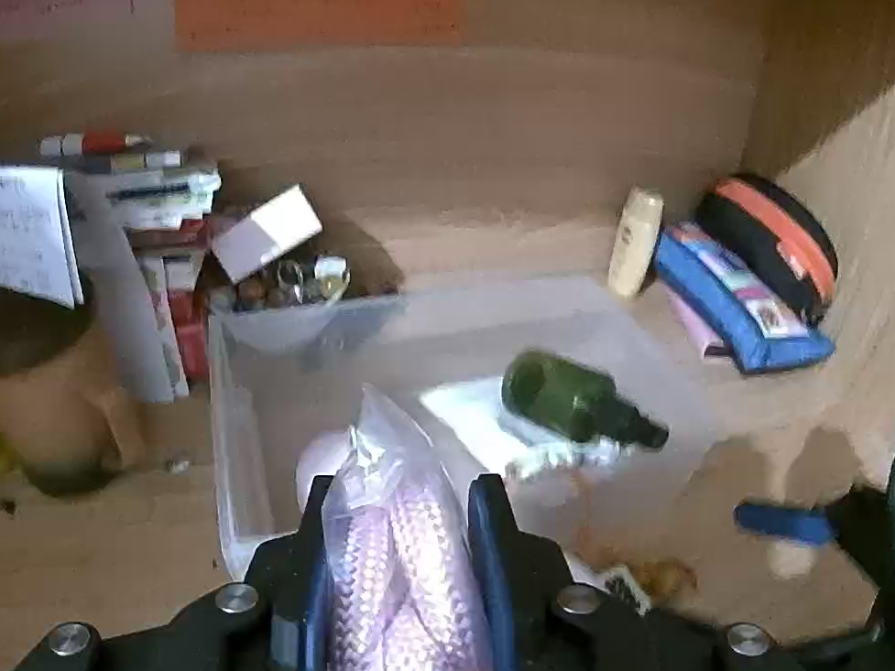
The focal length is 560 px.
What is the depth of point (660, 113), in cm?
44.5
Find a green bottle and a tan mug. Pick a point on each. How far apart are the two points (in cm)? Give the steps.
Green bottle: at (554, 392), depth ≈ 28.3 cm
Tan mug: at (40, 359), depth ≈ 23.4 cm
Offset in the image plane ≈ 25.7 cm
Depth offset = 28.3 - 23.4 = 4.9 cm
Distance = sqrt(offset in the image plane^2 + depth offset^2) = sqrt(25.7^2 + 4.9^2) = 26.2 cm
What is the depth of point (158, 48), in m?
0.324
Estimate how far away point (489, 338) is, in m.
0.388
